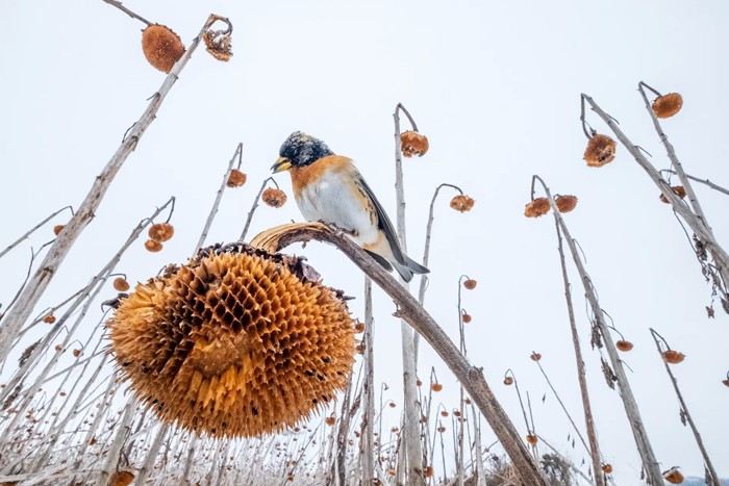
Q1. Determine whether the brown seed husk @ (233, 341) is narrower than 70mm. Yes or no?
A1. no

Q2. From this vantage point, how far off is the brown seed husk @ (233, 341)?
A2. 26.1cm

